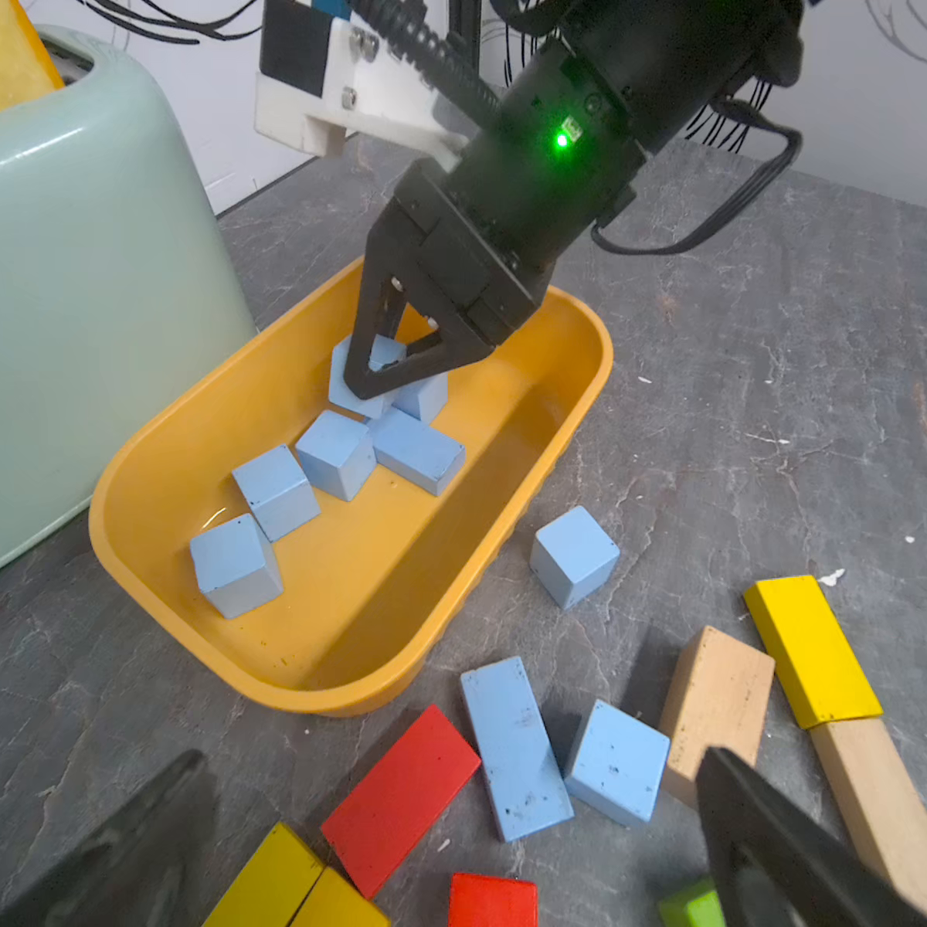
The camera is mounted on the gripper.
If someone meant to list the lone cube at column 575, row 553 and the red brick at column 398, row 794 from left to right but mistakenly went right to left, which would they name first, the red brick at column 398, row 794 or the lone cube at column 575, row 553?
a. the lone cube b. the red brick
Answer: a.
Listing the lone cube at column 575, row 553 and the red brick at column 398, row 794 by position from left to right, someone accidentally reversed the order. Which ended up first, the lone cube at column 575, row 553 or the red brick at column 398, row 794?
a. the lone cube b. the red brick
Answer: a.
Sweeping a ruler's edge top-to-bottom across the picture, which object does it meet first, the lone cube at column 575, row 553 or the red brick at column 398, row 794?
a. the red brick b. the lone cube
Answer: b.
